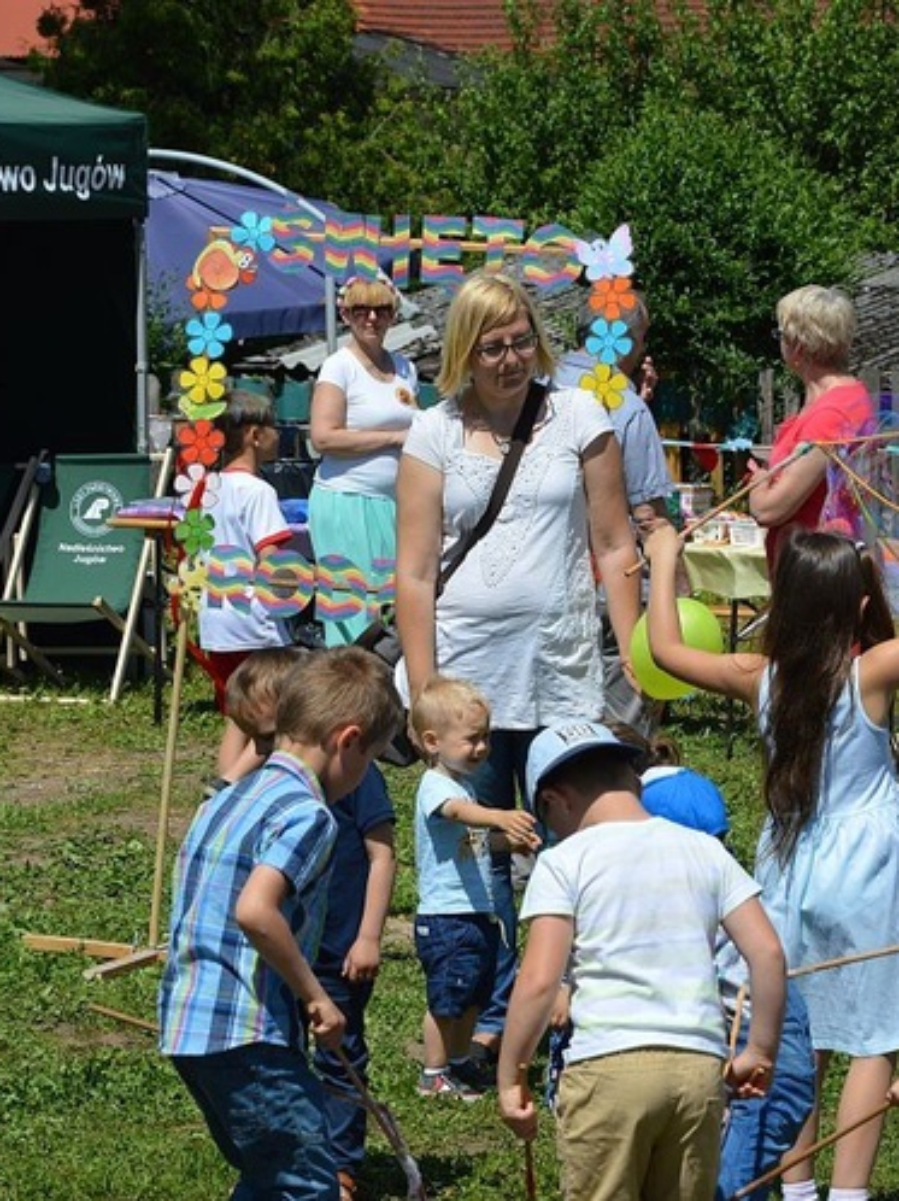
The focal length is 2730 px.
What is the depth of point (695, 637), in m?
7.60
